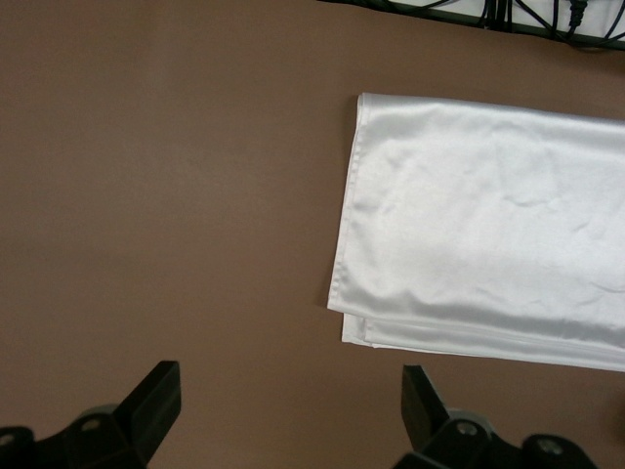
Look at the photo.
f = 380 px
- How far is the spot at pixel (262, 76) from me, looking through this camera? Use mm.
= 538
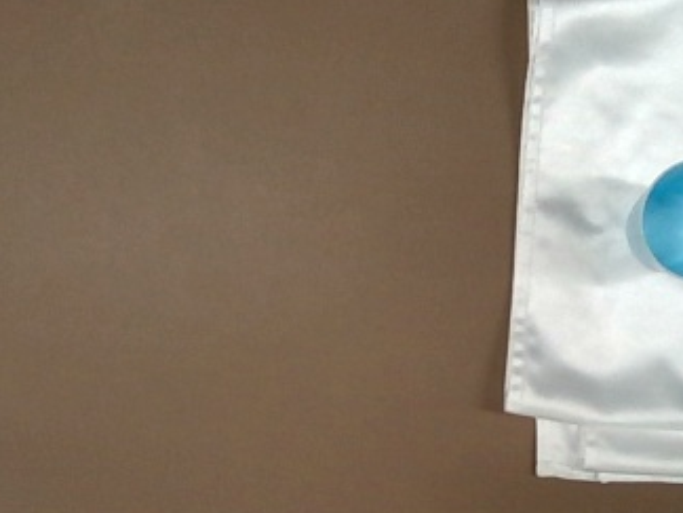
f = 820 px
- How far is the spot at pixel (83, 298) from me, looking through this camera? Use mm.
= 627
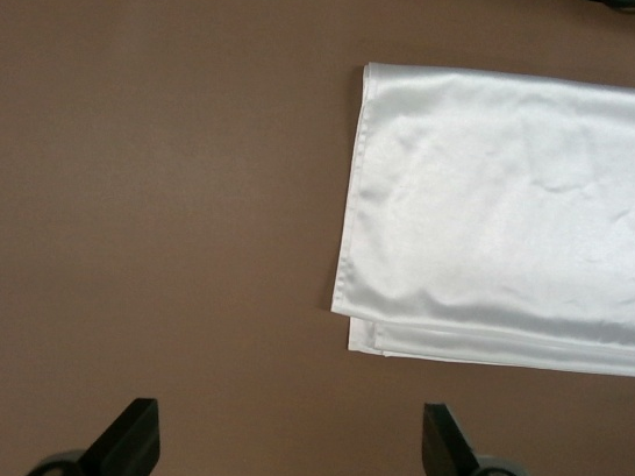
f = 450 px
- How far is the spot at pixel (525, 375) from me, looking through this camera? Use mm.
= 574
